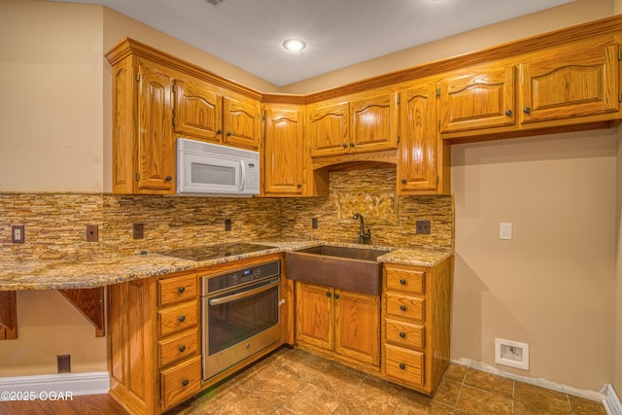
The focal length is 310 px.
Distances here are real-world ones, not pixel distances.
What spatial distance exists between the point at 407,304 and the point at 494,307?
750 mm

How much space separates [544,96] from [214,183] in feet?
7.40

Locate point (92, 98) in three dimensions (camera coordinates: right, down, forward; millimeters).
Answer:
(-1453, -725, 2090)

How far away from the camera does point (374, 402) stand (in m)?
2.00

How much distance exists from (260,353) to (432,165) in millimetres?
1926

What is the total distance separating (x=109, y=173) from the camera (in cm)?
213

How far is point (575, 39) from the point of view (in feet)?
5.98

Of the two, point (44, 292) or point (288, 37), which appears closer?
point (44, 292)

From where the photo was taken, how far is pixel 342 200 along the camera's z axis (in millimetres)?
3045

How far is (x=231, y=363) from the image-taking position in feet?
7.19

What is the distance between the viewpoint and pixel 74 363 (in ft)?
6.75

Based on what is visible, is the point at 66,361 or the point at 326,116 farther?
the point at 326,116

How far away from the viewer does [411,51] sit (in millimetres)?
2645

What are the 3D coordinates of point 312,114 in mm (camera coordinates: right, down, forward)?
(13, -861, 2895)

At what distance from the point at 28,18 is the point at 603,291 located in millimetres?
4035

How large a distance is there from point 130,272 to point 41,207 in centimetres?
89

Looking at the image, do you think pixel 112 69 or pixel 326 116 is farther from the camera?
pixel 326 116

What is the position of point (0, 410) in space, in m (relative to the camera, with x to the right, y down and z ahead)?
(-1.85, 1.21, 1.86)

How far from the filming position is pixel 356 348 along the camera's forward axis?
7.61ft

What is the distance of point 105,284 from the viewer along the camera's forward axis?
151 centimetres

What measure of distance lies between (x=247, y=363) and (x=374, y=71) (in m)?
2.66
